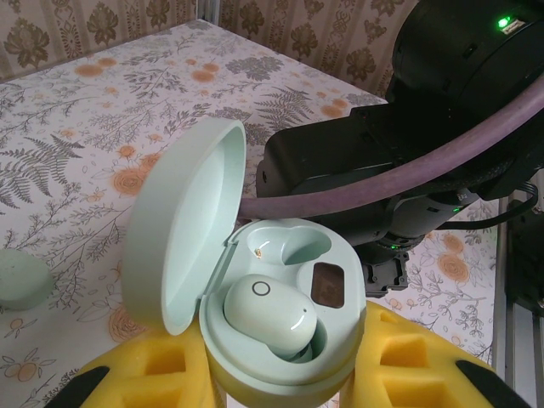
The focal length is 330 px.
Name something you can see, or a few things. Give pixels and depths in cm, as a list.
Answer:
- charging case (354,318): 8.8 cm

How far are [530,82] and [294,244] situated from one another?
101mm

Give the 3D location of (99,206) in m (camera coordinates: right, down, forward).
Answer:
(-0.192, 0.002, 0.359)

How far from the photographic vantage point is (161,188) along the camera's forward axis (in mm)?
75

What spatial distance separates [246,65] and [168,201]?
642 mm

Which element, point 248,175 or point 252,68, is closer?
point 248,175

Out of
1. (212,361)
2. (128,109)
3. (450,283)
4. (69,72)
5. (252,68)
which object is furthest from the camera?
(252,68)

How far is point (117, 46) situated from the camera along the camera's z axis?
1.979 feet

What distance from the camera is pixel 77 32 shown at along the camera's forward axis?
567 millimetres

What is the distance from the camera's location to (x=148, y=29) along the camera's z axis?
27.45 inches

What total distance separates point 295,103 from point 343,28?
23.9 cm

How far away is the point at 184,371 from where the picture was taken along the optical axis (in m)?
0.068

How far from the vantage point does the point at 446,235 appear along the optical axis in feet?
1.436

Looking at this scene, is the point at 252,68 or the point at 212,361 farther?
the point at 252,68

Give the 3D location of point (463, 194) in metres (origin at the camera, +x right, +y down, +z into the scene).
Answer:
(0.100, -0.005, 0.175)

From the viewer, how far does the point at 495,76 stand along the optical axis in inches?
4.84

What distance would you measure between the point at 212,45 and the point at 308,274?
2.280 ft

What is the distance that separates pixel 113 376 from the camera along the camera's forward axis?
0.217 ft
